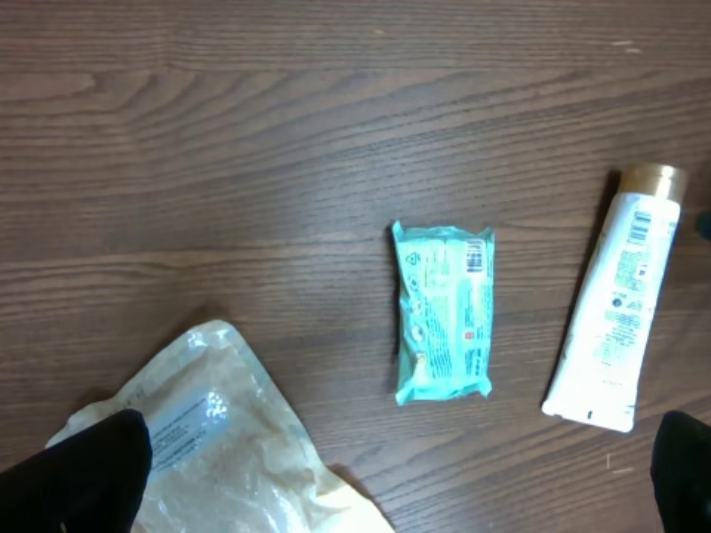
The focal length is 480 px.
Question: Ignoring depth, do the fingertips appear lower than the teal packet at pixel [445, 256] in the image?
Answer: yes

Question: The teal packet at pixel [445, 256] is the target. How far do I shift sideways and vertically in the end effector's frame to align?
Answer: right by 3.7 cm, then down by 7.4 cm

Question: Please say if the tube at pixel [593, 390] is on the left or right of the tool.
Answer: right

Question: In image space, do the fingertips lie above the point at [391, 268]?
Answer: no

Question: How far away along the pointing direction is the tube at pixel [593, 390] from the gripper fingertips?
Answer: about 22.6 cm

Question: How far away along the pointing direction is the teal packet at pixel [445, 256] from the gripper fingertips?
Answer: about 24.5 cm

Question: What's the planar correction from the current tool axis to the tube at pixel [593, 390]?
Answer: right by 15.7 cm, then down by 18.0 cm

